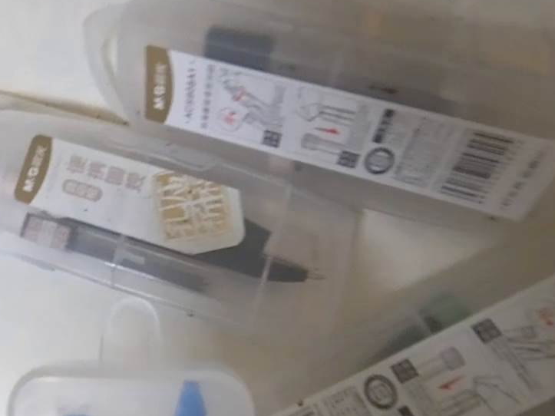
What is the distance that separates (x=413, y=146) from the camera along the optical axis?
0.554ft

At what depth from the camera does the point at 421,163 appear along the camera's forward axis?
0.171 m

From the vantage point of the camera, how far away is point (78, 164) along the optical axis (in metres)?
0.163

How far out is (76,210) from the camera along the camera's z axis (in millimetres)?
156

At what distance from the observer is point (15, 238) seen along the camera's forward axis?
5.83 inches

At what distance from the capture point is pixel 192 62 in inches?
6.36

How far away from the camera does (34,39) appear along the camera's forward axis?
0.546 feet

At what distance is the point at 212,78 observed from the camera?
163mm

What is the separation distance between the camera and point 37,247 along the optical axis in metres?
0.149
